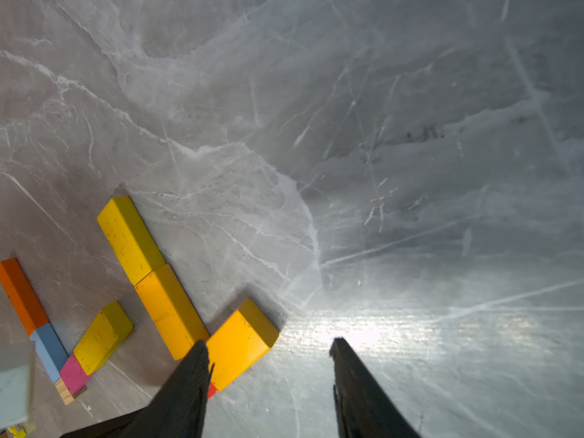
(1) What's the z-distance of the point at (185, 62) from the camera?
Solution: 14.1cm.
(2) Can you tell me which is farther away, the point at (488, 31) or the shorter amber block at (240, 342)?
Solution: The shorter amber block at (240, 342).
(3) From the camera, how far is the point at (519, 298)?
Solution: 10.9cm.
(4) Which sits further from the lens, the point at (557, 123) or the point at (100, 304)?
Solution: The point at (100, 304).
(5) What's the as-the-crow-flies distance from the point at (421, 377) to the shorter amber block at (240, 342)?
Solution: 10.0cm.
